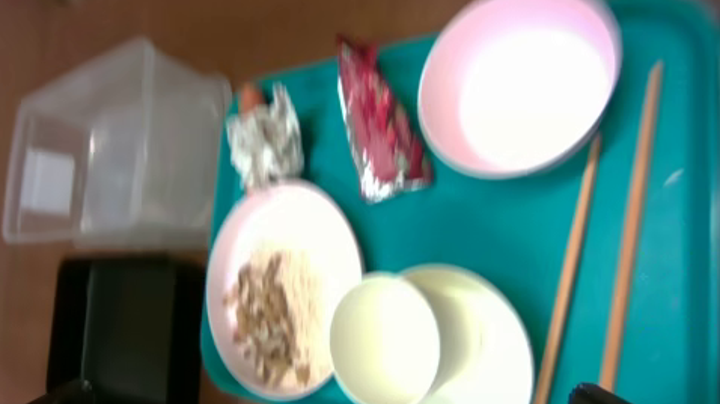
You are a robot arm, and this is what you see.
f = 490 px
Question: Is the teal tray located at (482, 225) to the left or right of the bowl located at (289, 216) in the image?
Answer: right

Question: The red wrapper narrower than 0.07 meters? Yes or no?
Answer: yes

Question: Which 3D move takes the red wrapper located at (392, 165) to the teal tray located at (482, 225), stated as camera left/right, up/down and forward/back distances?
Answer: right 0.061 meters; down 0.044 meters; back 0.013 meters

